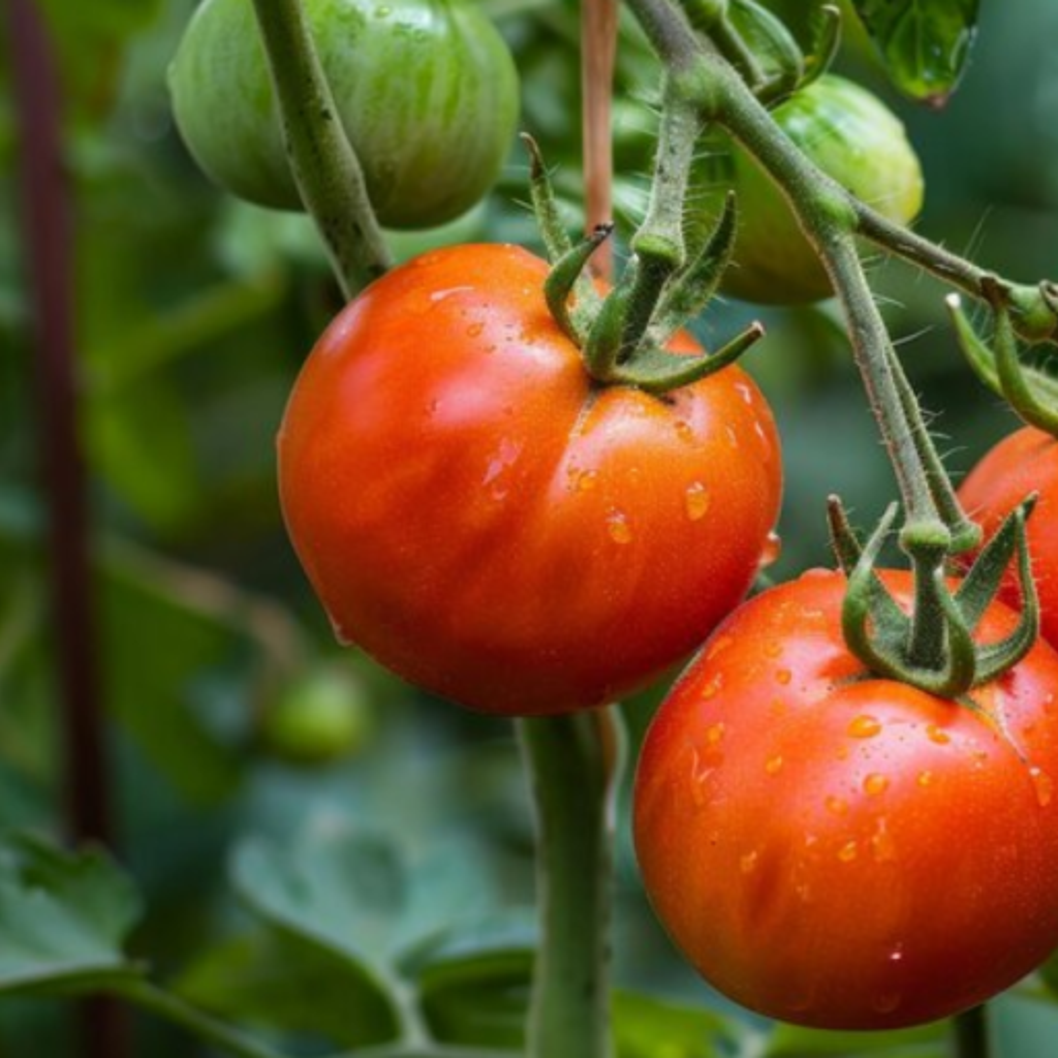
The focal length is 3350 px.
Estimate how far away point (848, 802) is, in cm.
47.3
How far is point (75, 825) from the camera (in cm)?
79.4
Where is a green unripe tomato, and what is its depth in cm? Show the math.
Position in the image: (846, 160)
Edges: (738, 296), (881, 102)
Span in the image = sqrt((881 - 738)^2 + (296 - 102)^2) = 241 px
Real span ≈ 4.0 cm
Distance from the camera = focal length * real span / span in the image = 3350 * 4.0 / 241 = 55.6 cm
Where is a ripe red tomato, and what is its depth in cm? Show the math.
Position in the image: (515, 494)
Edges: (296, 383), (734, 602)
Span in the image = sqrt((734 - 296)^2 + (602 - 383)^2) = 490 px
Real span ≈ 7.1 cm
Distance from the camera = focal length * real span / span in the image = 3350 * 7.1 / 490 = 48.5 cm
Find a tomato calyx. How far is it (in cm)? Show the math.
Position in the image: (635, 298)
Edges: (523, 139), (724, 366)
Span in the image = sqrt((724 - 523)^2 + (366 - 139)^2) = 303 px
Real span ≈ 4.4 cm
Distance from the camera = focal length * real span / span in the image = 3350 * 4.4 / 303 = 48.6 cm
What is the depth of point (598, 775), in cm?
55.9
